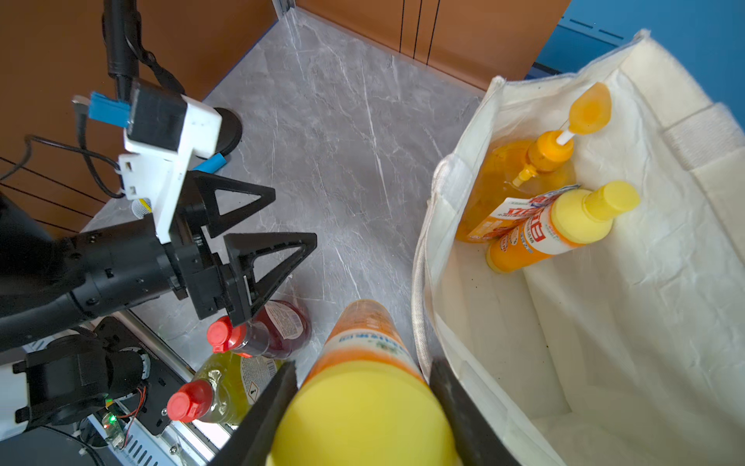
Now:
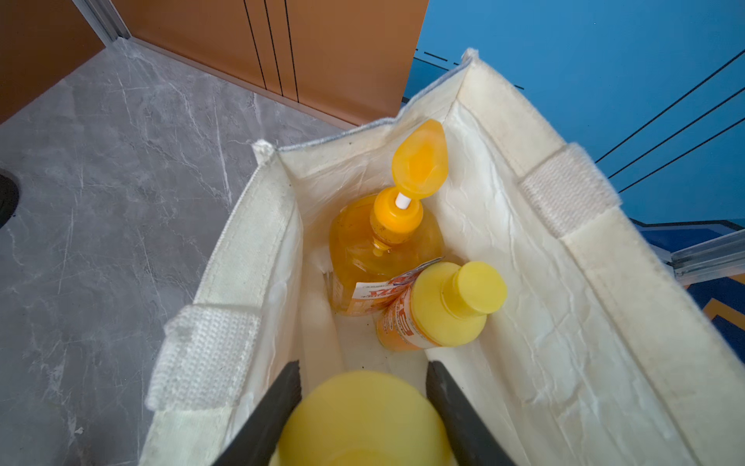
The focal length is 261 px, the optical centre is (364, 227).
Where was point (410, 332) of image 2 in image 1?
[541, 237]
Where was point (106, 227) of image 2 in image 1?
[294, 155]
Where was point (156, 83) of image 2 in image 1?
[318, 46]
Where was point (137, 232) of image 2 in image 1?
[313, 160]
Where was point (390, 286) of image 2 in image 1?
[528, 205]
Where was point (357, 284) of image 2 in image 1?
[506, 199]
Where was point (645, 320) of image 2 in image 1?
out of view
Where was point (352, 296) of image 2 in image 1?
[489, 214]
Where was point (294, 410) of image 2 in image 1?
on the gripper
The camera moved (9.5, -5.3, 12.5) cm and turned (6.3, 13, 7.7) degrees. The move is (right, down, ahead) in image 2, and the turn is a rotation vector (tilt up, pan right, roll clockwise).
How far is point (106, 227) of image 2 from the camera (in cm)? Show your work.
Match in image 1: (294, 155)
Lens distortion: small
With the camera's turn undone = (294, 155) rotated by (-6.3, -13, -7.7) degrees = (220, 195)
Disparity in x = 220 - 106 = 114 px
Pixels from centre = 220 - 364 = -144 px
Depth = (focal length * move right - pixels from centre * move ahead) / disparity = (261 * 9.5 - (-144) * 12.5) / 114 = (2479.5 - (-1800)) / 114 = 4279.5 / 114 = 37.5 cm
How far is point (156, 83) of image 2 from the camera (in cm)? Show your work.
Match in image 1: (318, 46)
Lens distortion: small, but non-square pixels can throw off triangulation
Depth ~ 49.5 cm
